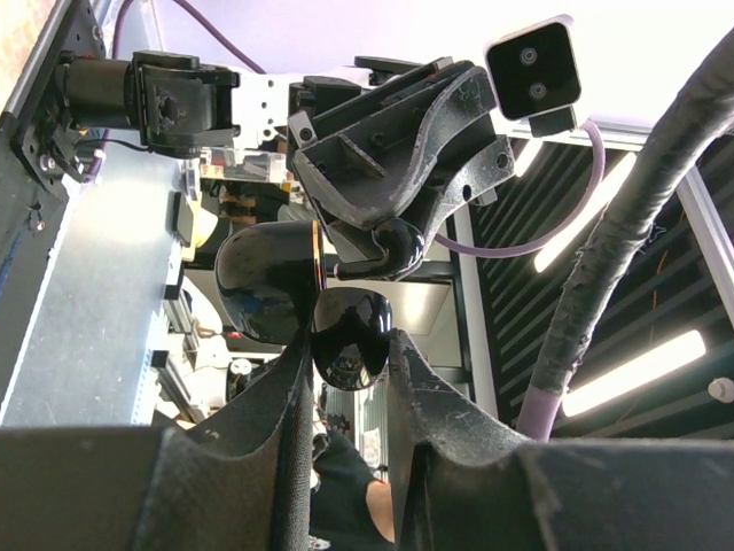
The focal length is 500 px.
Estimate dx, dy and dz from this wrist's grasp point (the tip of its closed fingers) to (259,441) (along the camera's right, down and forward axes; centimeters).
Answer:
(-1.1, 0.4, -7.9)

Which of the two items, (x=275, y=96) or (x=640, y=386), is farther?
(x=640, y=386)

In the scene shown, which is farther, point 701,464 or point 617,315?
point 617,315

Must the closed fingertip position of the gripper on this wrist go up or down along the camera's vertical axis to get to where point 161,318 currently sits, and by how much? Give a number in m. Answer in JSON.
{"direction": "down", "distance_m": 0.056}

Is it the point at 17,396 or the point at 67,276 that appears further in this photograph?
the point at 67,276

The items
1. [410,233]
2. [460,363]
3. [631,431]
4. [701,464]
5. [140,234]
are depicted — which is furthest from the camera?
[460,363]

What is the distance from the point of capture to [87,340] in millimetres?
541

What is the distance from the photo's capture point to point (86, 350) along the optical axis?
537 millimetres

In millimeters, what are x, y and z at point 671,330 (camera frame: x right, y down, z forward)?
(1556, 279, 2562)

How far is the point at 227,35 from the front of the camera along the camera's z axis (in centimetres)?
74.0

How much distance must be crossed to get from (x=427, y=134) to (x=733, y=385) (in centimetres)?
255.4

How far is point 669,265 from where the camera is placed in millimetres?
2608

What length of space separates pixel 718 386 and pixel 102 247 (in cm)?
252.9

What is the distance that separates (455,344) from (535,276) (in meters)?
1.04

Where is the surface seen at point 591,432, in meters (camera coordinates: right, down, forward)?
(1.375, 0.962, 3.070)

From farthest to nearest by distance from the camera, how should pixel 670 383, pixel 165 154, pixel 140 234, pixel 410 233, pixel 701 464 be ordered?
pixel 670 383, pixel 140 234, pixel 165 154, pixel 410 233, pixel 701 464

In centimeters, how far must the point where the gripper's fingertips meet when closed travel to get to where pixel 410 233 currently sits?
4.2

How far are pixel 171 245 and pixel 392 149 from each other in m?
0.76

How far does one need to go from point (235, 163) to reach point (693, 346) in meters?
2.22

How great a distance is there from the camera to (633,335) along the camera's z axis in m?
2.80

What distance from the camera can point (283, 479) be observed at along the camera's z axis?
0.222ft

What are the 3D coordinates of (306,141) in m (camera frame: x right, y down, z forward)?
(-0.028, -0.062, 0.228)

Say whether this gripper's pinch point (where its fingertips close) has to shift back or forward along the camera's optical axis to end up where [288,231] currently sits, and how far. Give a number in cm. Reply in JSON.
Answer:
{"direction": "back", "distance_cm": 1.8}

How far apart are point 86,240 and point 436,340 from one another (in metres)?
4.24

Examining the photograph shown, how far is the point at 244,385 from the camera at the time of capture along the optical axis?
108.5 cm

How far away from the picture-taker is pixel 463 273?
465.8 centimetres

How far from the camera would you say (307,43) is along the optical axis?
756mm
